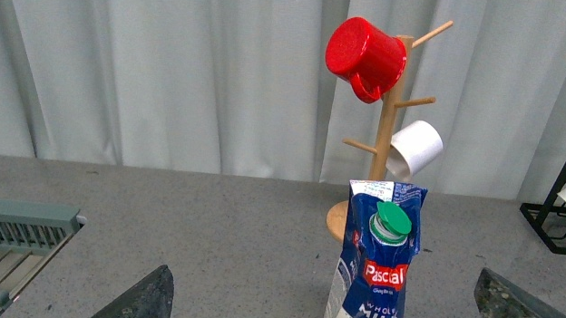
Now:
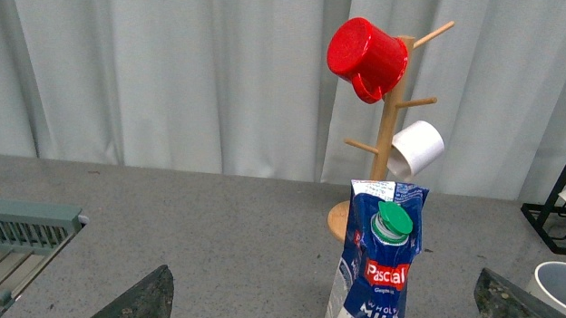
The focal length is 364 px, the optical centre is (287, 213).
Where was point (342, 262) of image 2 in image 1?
[341, 262]
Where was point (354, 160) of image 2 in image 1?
[353, 160]
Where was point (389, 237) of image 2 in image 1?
[388, 238]
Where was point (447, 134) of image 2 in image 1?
[446, 134]
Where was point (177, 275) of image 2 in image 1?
[176, 276]
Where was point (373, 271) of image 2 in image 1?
[371, 271]
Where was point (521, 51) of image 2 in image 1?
[519, 50]
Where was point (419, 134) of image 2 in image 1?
[418, 134]
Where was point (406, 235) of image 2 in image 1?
[405, 235]
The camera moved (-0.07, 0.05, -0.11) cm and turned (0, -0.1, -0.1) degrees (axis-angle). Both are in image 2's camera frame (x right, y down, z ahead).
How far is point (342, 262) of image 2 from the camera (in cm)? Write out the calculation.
Same point in image 1: (341, 262)
Lens distortion: small
With the camera's turn undone = (341, 262) rotated by (0, 0.1, 0.1) degrees = (342, 262)
Shift in x = 342 - 342 = 0 px, too small to triangulate
Depth ~ 36.9 cm
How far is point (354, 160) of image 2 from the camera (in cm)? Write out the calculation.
Same point in image 1: (353, 160)
Lens distortion: small
With the camera's turn undone = (353, 160) rotated by (0, 0.1, 0.1) degrees = (354, 160)
Shift in x = 354 - 354 = 0 px, too small to triangulate
Depth ~ 68.7 cm
